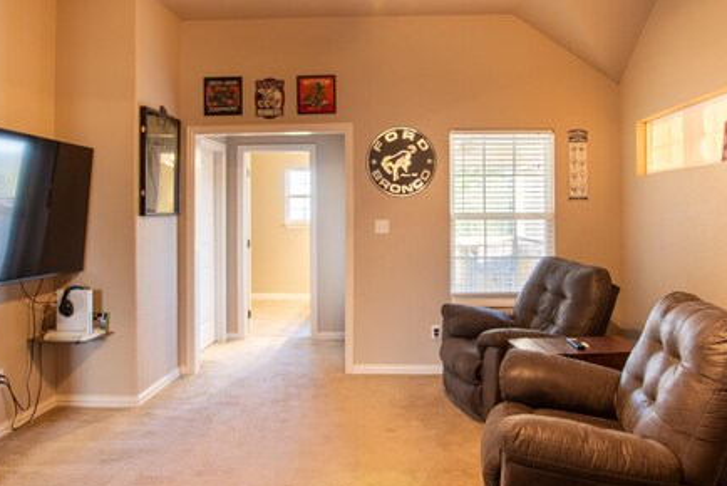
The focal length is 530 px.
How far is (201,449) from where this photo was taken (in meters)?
2.99

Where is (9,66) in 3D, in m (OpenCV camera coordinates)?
(-2.12, -1.06, 3.26)

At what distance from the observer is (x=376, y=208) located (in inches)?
169

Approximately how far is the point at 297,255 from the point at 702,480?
22.2ft

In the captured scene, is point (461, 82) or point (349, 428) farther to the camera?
point (461, 82)

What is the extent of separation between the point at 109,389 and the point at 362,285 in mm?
1939

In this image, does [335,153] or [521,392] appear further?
[335,153]

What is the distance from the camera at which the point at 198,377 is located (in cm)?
430

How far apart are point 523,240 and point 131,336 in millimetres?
3012

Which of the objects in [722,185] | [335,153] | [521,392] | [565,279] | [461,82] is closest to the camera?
[521,392]

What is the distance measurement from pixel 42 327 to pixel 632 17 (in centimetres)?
447

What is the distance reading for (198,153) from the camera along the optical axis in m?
4.60

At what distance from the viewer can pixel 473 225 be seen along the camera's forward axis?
4310 millimetres

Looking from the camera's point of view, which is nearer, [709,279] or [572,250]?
[709,279]

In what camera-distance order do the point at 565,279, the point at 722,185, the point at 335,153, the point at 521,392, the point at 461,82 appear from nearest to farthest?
1. the point at 521,392
2. the point at 722,185
3. the point at 565,279
4. the point at 461,82
5. the point at 335,153

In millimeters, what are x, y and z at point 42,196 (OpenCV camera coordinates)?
(-1857, -268, 3153)

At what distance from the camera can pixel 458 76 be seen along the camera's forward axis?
4.21 metres

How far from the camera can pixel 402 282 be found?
14.1ft

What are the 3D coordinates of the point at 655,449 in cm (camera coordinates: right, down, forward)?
(89, 63, 162)

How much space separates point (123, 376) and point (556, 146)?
143 inches

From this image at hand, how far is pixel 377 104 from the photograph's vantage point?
4245 millimetres

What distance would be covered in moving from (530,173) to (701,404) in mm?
2919

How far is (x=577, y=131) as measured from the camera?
4.17 metres
